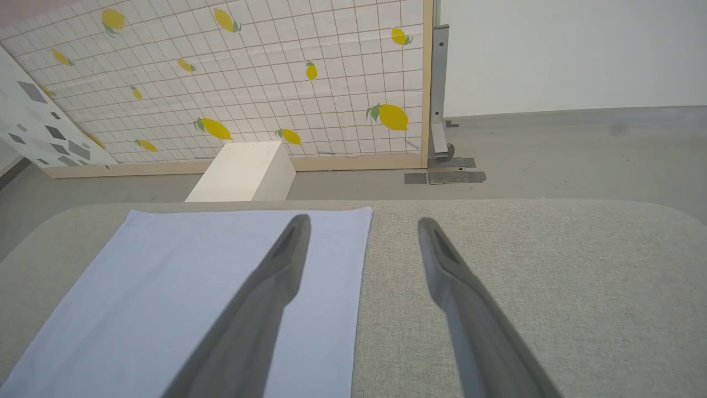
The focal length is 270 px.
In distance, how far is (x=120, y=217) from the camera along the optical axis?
0.452 m

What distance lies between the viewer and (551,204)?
1.098ft

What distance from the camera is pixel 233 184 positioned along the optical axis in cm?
79.8

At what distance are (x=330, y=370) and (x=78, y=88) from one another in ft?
3.967

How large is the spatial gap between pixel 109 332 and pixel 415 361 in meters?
0.339

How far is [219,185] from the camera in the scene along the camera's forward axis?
0.813 meters

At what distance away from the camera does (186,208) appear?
439mm

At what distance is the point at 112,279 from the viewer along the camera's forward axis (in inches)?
13.79

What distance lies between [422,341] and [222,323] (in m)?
0.222

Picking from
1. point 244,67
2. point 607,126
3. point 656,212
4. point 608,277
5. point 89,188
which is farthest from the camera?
point 89,188

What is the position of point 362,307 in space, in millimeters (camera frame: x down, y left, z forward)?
(108, -8, 269)

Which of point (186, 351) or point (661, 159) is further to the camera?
point (661, 159)

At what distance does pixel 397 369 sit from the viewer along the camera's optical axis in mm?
228

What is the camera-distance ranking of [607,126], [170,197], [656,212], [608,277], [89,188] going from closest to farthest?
[608,277] < [656,212] < [607,126] < [170,197] < [89,188]

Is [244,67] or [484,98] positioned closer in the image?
[244,67]

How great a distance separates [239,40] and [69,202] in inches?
46.49

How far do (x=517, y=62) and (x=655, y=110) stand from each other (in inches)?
19.47

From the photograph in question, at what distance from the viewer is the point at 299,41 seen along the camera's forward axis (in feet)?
2.174

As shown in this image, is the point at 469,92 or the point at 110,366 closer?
the point at 110,366

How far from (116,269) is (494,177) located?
0.893 meters

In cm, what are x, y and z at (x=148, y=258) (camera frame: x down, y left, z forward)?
(8.3, 28.2, 36.4)

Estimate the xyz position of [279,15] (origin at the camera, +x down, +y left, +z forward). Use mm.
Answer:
(-428, 174, 624)

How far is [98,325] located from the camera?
0.306 metres
